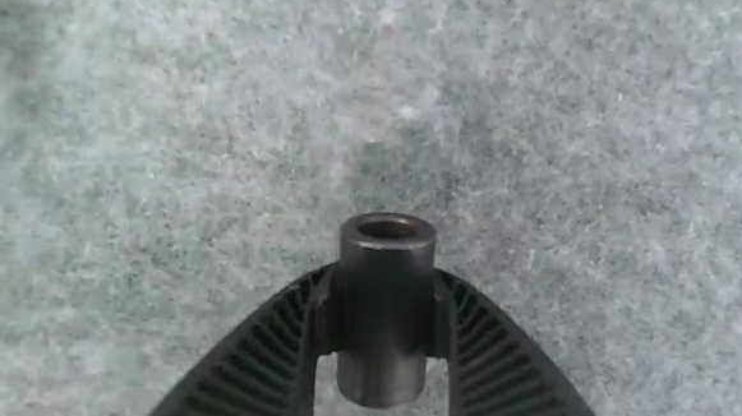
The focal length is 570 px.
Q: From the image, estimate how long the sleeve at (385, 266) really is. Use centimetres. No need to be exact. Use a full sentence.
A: Taking its longest dimension, the sleeve at (385, 266) measures about 4 cm.
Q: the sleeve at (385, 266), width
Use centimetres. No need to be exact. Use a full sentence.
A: A gripper closing on the sleeve at (385, 266) needs an opening of about 2 cm.
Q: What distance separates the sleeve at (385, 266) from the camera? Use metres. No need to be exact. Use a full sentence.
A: The distance between the lens and the sleeve at (385, 266) is 0.11 m.
